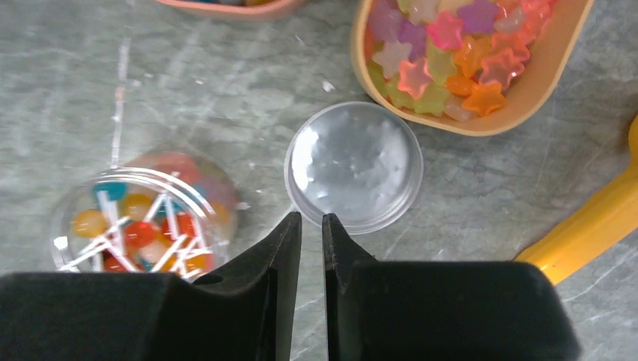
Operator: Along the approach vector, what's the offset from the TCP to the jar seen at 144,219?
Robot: 0.8 cm from the fingertips.
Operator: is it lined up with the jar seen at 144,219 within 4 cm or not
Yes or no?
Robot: No
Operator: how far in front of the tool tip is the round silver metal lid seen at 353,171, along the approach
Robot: Around 6.0 cm to go.
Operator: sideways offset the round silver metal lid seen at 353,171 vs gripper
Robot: 2.4 cm right to line up with the round silver metal lid seen at 353,171.
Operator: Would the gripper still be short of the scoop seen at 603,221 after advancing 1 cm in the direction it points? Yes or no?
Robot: Yes
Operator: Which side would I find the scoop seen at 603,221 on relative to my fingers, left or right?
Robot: Right for the scoop seen at 603,221.
